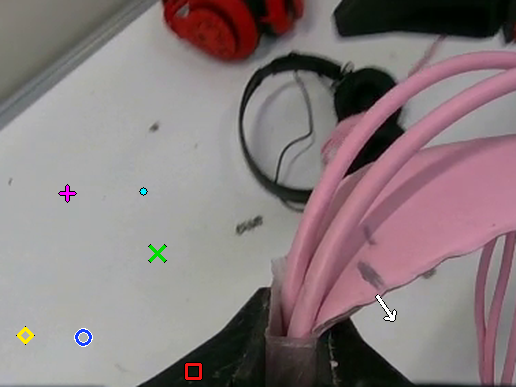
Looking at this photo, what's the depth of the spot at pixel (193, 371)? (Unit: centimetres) 9.1
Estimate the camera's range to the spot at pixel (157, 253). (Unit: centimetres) 52.8
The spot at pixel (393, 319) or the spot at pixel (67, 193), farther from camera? spot at pixel (67, 193)
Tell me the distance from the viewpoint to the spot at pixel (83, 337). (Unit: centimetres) 49.5
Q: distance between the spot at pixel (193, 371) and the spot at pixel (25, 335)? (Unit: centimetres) 47.3
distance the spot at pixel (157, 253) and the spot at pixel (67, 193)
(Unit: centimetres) 12.8
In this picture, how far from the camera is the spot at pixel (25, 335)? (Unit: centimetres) 50.6
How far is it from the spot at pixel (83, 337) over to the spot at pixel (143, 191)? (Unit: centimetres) 15.7
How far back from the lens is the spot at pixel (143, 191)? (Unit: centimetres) 57.0
